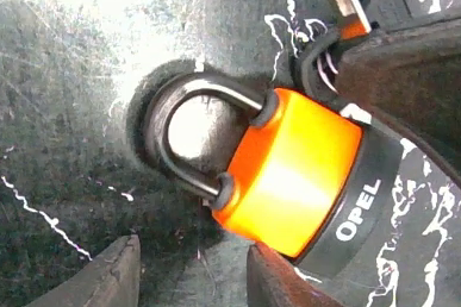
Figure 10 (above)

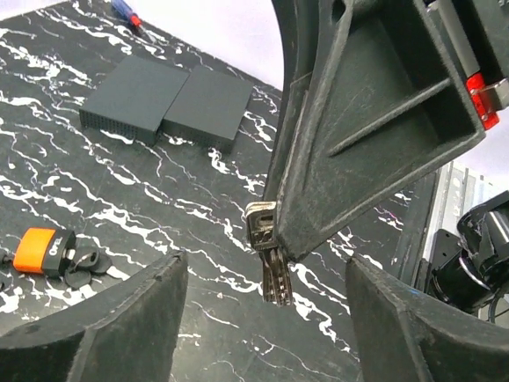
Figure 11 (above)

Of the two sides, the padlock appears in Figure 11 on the left.
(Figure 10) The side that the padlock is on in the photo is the right.
